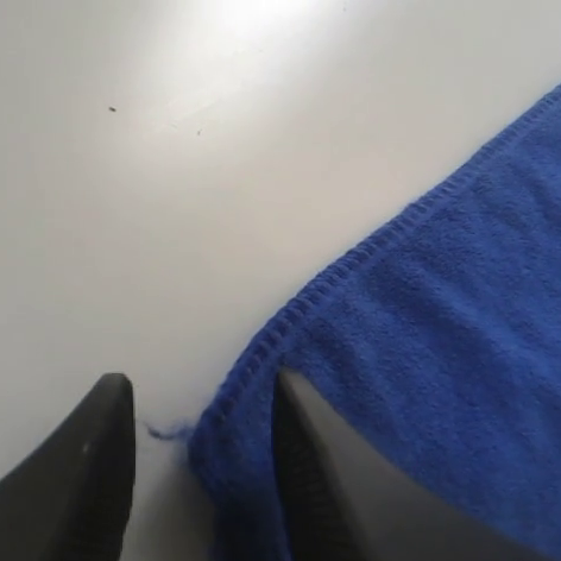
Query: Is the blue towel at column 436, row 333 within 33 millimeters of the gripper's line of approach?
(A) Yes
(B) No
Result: B
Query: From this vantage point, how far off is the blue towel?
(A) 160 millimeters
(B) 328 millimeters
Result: A
